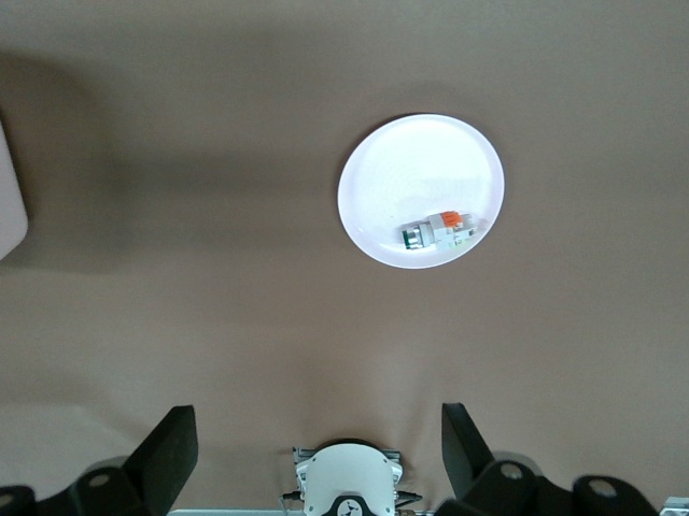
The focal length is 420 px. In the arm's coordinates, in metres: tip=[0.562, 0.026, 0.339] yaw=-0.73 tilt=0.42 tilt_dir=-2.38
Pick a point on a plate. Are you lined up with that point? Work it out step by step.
Plate: pixel (424, 166)
Spot straight below the gripper: (343, 155)
Offset right in the image ~ 0.090 m
Offset up in the image ~ -0.012 m
Image right, in the arm's axes = (cos(yaw), sin(yaw)) = (cos(-0.73), sin(-0.73)) = (0.745, -0.667)
Image up, in the arm's axes = (-sin(yaw), cos(yaw)) = (0.667, 0.745)
Move = offset right * image right + offset up * image up = 0.090 * (0.745, -0.667) + (-0.012) * (0.667, 0.745) = (0.059, -0.069) m
Goal = tip + move = (0.562, 0.026) + (0.059, -0.069) = (0.621, -0.043) m
Distance to move = sqrt(0.059**2 + (-0.069)**2) = 0.091 m
Lined up (within 0.02 m)? 0.091 >= 0.02, so no
